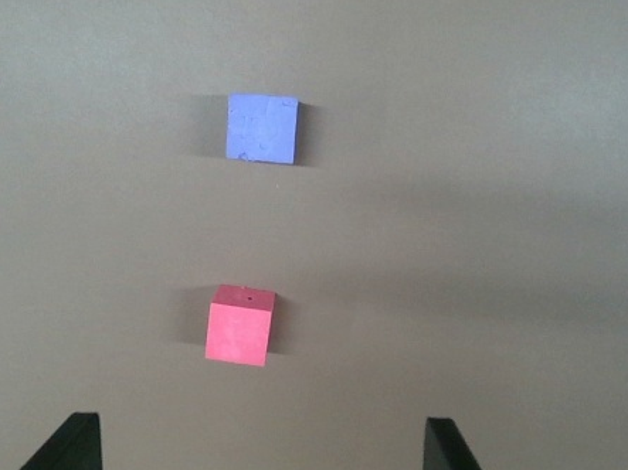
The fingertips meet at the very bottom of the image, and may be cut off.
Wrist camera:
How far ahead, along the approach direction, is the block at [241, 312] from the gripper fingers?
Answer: Around 37.1 centimetres forward.
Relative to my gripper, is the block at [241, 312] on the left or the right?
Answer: Left!
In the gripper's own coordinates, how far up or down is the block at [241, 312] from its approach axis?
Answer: Move the gripper 4.0 centimetres down.
